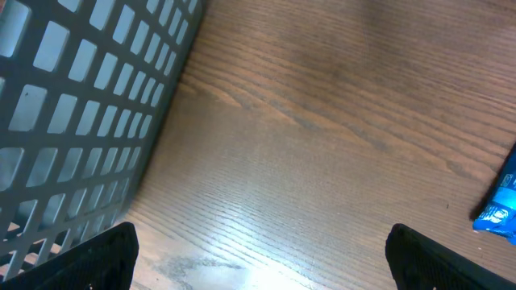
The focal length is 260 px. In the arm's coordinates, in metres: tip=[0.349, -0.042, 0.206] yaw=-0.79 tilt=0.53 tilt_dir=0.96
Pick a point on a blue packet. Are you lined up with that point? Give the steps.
Blue packet: at (495, 221)
Going straight down, the gripper lands at: (277, 185)
Gap right in the image ≈ 0.225 m
Gap up in the image ≈ -0.030 m
Image right, in the arm's axes = (cos(yaw), sin(yaw)) = (cos(-0.79), sin(-0.79)) = (0.704, -0.710)
Image up, in the arm's axes = (-sin(yaw), cos(yaw)) = (0.710, 0.704)
Move = gap right * image right + gap up * image up = 0.225 * (0.704, -0.710) + (-0.030) * (0.710, 0.704) = (0.137, -0.181) m
New position = tip + move = (0.349, -0.042) + (0.137, -0.181) = (0.486, -0.223) m
Length of the move = sqrt(0.137^2 + (-0.181)^2) = 0.227 m
Lined up (within 0.02 m)? 0.227 >= 0.02, so no
